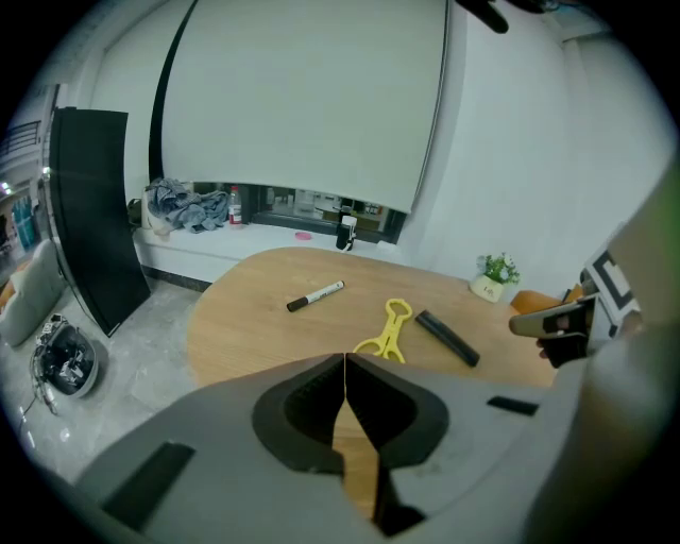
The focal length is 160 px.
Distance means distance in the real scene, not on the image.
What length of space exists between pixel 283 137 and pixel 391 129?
0.495 meters

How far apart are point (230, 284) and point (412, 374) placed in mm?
356

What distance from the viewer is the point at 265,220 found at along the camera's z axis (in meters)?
0.895

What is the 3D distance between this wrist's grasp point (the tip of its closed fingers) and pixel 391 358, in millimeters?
155

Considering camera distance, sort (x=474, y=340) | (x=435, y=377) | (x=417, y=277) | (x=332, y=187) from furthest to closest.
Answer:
(x=332, y=187) > (x=417, y=277) > (x=474, y=340) > (x=435, y=377)

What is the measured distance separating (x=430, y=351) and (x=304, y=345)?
0.216 meters

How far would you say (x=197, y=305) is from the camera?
0.227 meters

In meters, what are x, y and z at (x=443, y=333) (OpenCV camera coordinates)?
(0.198, 0.118, 0.273)

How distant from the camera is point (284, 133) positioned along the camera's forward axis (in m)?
0.582

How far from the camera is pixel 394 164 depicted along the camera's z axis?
2.043ft

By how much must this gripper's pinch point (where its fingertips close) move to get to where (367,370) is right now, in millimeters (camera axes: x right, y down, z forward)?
(6, 1, -29)

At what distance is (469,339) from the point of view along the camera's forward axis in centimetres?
28.3

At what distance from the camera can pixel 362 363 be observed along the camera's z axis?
0.292ft

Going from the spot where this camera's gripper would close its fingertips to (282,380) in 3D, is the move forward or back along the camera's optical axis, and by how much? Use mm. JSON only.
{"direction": "back", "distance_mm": 44}

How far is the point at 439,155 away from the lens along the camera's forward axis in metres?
0.539

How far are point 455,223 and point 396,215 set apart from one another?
0.376 meters

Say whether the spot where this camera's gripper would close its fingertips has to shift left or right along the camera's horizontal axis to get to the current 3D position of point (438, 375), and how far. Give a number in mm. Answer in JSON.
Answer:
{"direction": "right", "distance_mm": 43}

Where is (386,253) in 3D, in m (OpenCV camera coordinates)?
(0.240, -0.106, 0.851)

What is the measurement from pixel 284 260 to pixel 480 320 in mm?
572

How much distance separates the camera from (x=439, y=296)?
1.365ft

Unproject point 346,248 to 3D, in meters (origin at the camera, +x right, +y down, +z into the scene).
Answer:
(0.022, -0.115, 0.734)

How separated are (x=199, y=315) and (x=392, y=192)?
31.54 inches

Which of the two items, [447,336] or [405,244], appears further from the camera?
[405,244]

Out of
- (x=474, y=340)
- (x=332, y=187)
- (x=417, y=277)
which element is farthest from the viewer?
(x=332, y=187)

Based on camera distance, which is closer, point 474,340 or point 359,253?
point 474,340

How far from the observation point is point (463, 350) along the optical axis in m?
0.239

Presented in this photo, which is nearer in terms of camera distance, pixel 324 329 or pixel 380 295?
pixel 324 329
